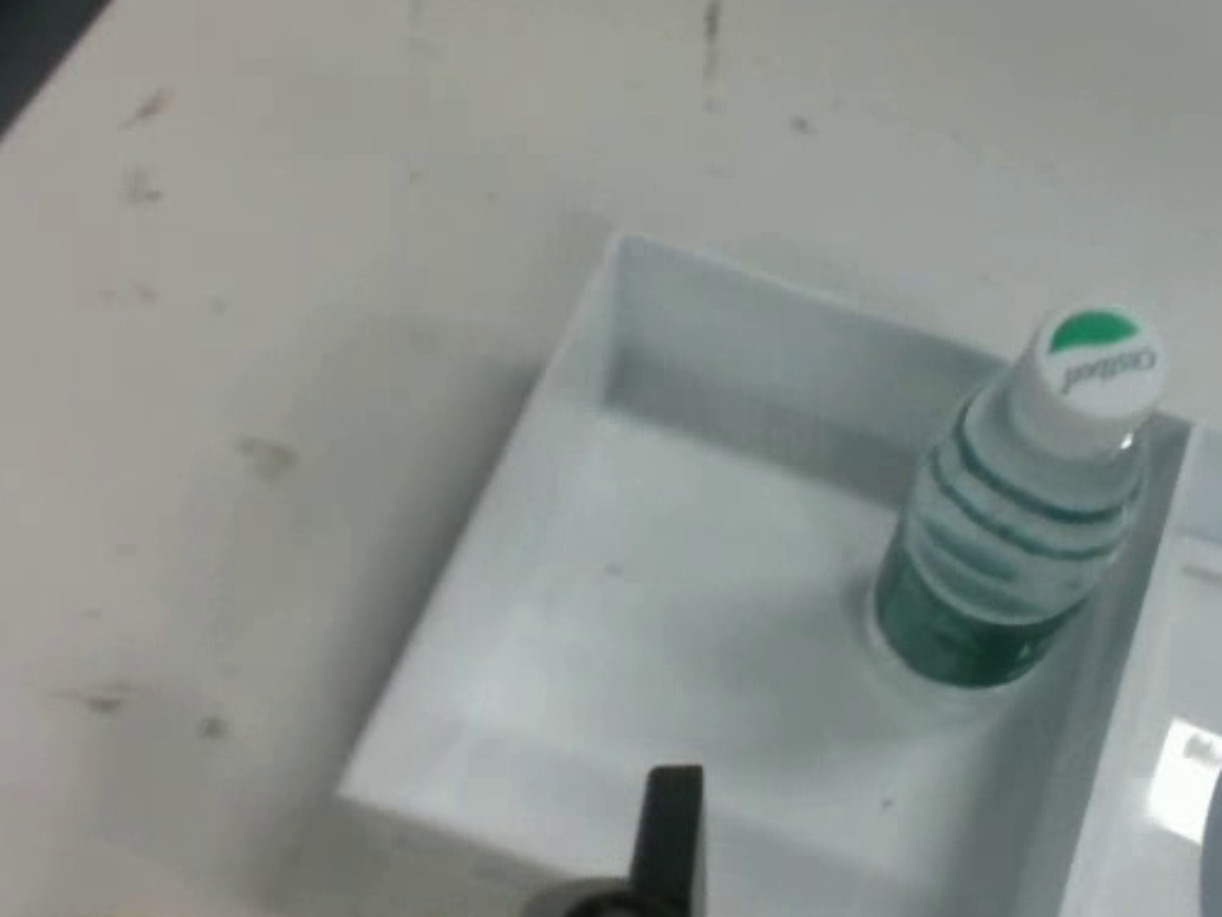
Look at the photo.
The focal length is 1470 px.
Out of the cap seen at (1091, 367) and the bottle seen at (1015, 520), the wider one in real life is the bottle.
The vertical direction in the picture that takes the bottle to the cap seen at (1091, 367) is up.
